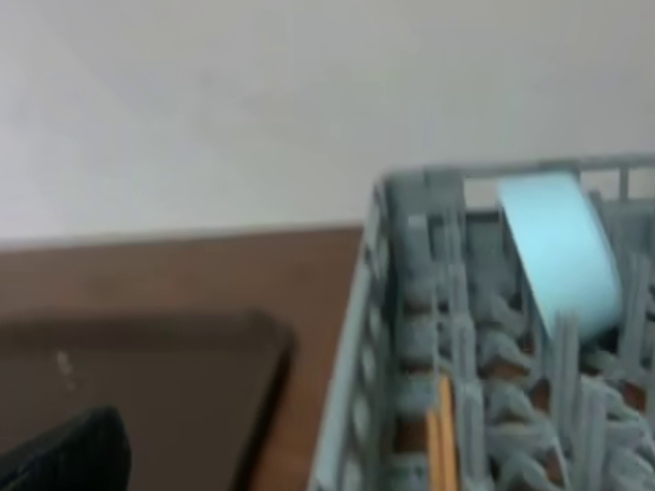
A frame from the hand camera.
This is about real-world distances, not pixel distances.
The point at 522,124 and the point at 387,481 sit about 38.8 centimeters from each other.
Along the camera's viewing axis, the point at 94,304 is 55.9 centimeters out.
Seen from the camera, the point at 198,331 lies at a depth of 48.8 centimeters.
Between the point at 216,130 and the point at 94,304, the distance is 20.3 centimeters.
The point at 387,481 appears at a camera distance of 29.9 centimeters.
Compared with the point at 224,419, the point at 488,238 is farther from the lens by 10.1 centimeters.
